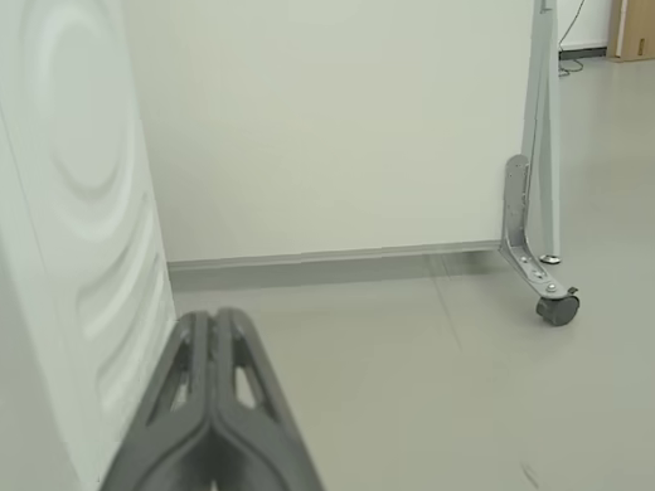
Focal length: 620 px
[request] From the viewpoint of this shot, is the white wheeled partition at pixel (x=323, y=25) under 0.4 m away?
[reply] No.
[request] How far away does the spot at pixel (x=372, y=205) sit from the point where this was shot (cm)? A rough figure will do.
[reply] Seen from the camera, the spot at pixel (x=372, y=205) lies at a depth of 113 cm.
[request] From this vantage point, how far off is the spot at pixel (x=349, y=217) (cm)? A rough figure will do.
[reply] Looking through the camera, the spot at pixel (x=349, y=217) is about 114 cm away.
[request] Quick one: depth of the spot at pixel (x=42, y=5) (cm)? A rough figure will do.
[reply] The camera sees the spot at pixel (x=42, y=5) at a depth of 50 cm.
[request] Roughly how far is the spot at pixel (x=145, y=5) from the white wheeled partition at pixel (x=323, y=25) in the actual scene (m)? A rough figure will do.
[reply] The distance separating the spot at pixel (x=145, y=5) and the white wheeled partition at pixel (x=323, y=25) is roughly 0.28 m.
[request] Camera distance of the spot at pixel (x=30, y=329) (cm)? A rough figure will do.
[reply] The spot at pixel (x=30, y=329) lies at roughly 46 cm from the camera.
